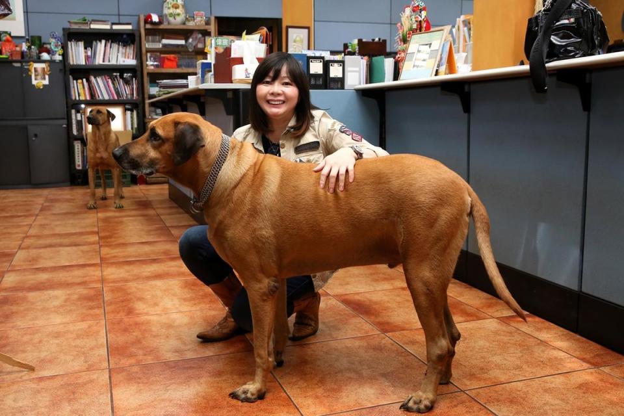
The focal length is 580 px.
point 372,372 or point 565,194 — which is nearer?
point 372,372

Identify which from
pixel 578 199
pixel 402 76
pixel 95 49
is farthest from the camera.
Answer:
pixel 95 49

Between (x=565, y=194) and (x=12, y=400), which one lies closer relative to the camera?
(x=12, y=400)

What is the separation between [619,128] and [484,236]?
2.90ft

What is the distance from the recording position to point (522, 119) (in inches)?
109

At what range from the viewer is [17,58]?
762cm

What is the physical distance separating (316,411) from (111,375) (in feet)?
2.65

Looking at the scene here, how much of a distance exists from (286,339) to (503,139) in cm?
151

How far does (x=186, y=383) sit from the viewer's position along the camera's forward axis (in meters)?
2.07

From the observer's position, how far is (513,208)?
2.85 meters

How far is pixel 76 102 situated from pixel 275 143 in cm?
643

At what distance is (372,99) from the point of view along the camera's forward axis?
4.04 meters

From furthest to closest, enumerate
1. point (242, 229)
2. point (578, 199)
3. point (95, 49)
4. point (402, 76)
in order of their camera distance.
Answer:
1. point (95, 49)
2. point (402, 76)
3. point (578, 199)
4. point (242, 229)

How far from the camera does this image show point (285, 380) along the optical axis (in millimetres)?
2092

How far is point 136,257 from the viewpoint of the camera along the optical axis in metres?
3.97

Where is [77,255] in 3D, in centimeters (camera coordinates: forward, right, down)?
(407, -164, 33)

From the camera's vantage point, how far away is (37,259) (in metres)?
3.96

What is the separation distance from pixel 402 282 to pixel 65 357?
1823mm

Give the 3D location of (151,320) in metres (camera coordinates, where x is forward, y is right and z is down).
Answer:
(2.74, -0.76, 0.53)

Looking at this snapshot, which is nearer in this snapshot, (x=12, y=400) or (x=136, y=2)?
(x=12, y=400)

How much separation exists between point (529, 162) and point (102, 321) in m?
2.14

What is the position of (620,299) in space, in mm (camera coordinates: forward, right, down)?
(2270, 1203, 359)

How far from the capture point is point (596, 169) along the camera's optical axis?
2354 millimetres
